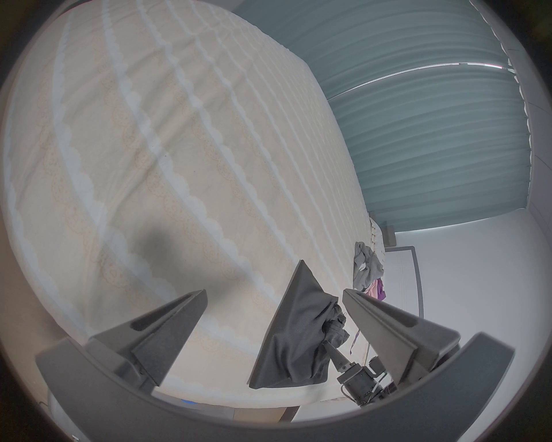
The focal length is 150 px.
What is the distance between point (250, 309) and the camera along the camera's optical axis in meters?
0.172

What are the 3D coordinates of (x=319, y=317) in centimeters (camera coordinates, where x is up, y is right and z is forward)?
(-19.7, 9.0, 26.8)

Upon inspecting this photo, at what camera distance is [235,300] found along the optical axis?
0.158m

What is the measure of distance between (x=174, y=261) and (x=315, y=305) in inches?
10.34

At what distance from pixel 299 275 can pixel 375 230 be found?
4.539ft

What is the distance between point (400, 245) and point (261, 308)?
1.958m

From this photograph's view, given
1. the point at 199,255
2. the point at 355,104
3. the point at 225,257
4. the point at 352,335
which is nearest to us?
the point at 199,255

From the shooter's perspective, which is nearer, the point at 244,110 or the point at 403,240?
the point at 244,110

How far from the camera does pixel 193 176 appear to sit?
0.142 metres

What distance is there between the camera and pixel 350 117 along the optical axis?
44.38 inches

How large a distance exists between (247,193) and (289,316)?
7.71 inches

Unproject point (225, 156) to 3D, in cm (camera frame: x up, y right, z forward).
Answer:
(8.2, -6.3, 17.5)

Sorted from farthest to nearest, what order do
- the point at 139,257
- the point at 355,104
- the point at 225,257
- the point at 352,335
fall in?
the point at 355,104 → the point at 352,335 → the point at 225,257 → the point at 139,257

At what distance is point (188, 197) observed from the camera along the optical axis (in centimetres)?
13.5

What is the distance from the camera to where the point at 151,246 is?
0.103 metres

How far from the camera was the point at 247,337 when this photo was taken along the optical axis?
159 millimetres

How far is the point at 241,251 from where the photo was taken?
17.7cm

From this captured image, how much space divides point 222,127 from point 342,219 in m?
0.491

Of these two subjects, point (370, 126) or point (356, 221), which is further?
point (370, 126)

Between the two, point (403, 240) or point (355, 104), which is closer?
point (355, 104)

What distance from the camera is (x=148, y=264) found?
0.099 meters

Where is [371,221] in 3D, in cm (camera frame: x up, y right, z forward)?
(-0.4, 98.5, 137.6)

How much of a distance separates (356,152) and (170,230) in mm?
1657
